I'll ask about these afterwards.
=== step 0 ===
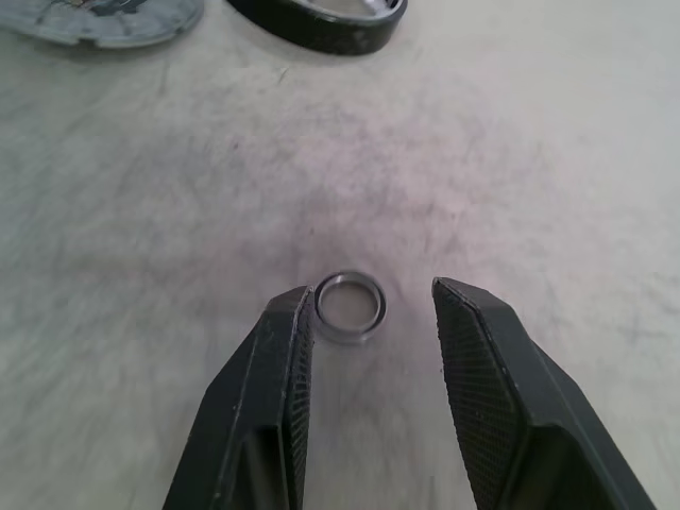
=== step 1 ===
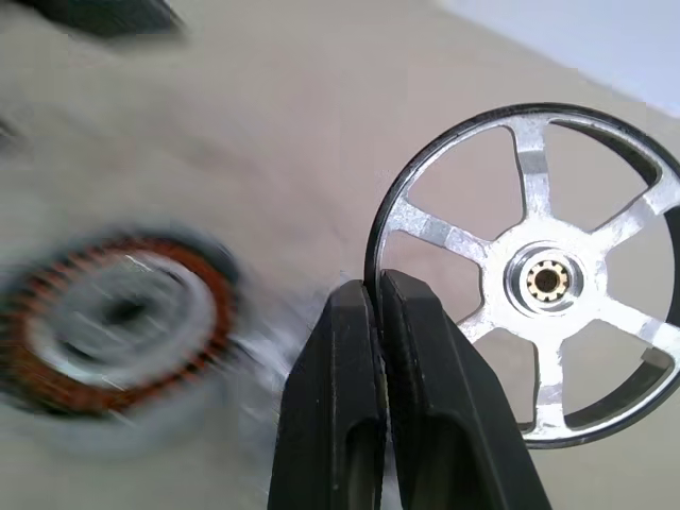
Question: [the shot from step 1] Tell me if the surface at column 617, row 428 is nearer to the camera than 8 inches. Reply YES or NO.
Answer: YES

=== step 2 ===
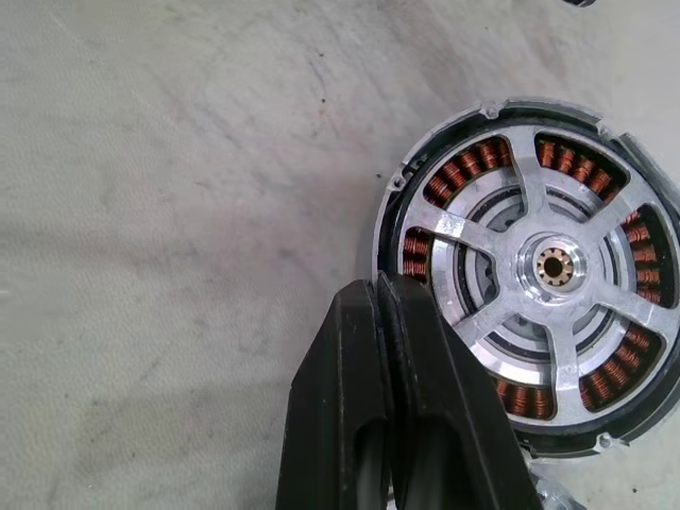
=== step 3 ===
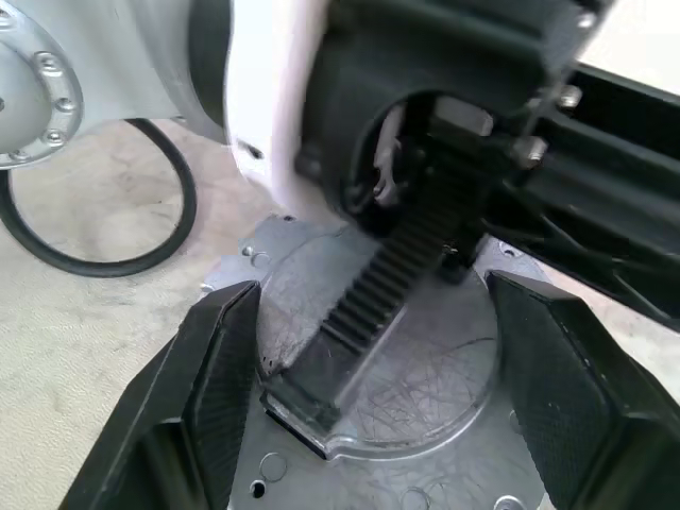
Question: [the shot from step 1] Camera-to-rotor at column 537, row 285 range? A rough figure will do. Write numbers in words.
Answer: Four inches

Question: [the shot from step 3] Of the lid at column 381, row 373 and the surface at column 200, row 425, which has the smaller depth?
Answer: The surface at column 200, row 425

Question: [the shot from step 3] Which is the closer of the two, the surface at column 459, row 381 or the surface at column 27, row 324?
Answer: The surface at column 459, row 381

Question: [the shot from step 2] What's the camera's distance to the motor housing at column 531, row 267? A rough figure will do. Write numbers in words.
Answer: Four inches

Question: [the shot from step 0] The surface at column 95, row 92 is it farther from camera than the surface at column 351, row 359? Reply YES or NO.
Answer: YES

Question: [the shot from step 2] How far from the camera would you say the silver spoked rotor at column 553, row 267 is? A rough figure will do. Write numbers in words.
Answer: Four inches

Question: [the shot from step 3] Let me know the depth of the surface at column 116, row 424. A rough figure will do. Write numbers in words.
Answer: Two inches

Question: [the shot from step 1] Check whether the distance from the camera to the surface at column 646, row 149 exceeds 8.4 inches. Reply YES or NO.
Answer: NO

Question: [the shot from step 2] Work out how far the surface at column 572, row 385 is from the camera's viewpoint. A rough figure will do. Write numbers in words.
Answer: Four inches

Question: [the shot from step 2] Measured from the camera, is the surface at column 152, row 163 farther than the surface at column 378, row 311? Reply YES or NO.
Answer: YES

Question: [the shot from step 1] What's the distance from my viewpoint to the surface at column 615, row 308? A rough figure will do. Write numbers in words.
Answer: Four inches

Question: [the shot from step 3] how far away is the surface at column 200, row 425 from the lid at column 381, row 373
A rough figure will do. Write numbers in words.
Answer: Two inches

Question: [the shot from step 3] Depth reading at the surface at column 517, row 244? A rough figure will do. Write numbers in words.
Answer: Three inches

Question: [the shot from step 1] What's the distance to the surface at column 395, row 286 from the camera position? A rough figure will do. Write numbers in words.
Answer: Three inches

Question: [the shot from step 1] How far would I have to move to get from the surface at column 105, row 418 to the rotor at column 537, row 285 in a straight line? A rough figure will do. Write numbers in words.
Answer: Six inches

